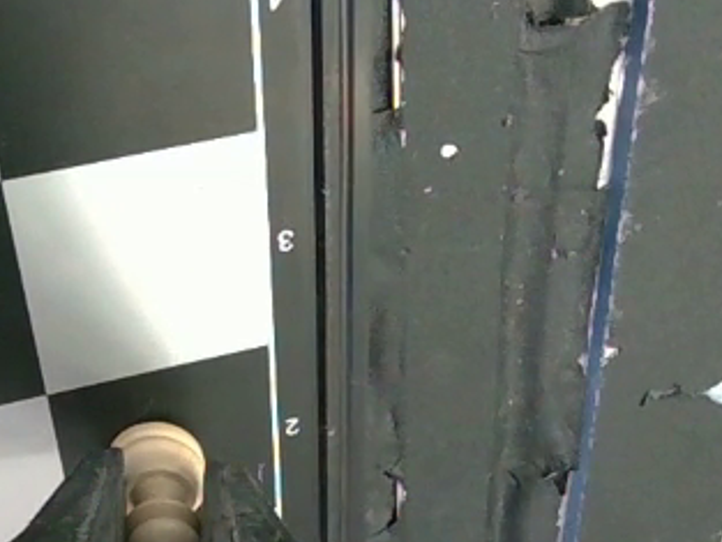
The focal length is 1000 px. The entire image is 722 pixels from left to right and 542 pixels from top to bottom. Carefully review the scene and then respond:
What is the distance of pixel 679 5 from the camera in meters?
0.176

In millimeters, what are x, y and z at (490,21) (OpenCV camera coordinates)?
(19, -39, 167)

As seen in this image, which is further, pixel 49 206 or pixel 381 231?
pixel 381 231

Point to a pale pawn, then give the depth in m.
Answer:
(160, 462), 0.148 m

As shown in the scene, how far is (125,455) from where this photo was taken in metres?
0.149

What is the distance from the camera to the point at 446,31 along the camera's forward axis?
165 millimetres

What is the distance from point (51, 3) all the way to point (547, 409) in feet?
0.453

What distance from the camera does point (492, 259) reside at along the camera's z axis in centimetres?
19.1

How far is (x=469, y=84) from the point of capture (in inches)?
6.73

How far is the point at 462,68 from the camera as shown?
169mm

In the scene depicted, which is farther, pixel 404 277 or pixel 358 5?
pixel 404 277

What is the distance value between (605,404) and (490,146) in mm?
68

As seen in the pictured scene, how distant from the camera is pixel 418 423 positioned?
20.5cm

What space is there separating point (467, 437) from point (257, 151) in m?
0.097

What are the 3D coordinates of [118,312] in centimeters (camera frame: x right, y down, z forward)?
(-3.5, 0.6, 14.2)

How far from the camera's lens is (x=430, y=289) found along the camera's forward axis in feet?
0.622

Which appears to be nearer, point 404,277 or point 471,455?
point 404,277
